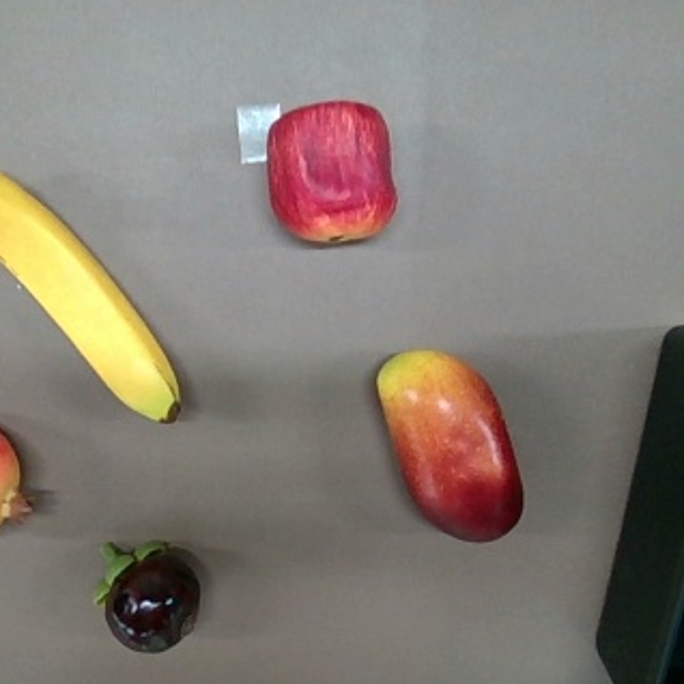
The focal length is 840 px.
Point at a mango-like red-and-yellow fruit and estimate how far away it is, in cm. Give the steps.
Location: (450, 446)
Endpoints: (422, 350), (482, 541)
Size in pixels = √((482 − 422)² + (541 − 350)²) = 200 px
Real size ≈ 11.5 cm
Depth = focal length × real size / size in pixels = 840 × 11.5 / 200 = 48.3 cm
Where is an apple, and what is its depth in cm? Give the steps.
Location: (332, 168)
Endpoints: (327, 101), (336, 241)
Size in pixels = √((336 − 327)² + (241 − 101)²) = 140 px
Real size ≈ 6.9 cm
Depth = focal length × real size / size in pixels = 840 × 6.9 / 140 = 41.4 cm
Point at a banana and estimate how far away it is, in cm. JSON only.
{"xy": [41, 280], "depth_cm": 46.1}
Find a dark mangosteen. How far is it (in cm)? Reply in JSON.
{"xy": [149, 596], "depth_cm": 49.5}
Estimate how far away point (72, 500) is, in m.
0.530
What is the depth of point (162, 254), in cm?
48.7
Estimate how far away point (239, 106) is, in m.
0.463
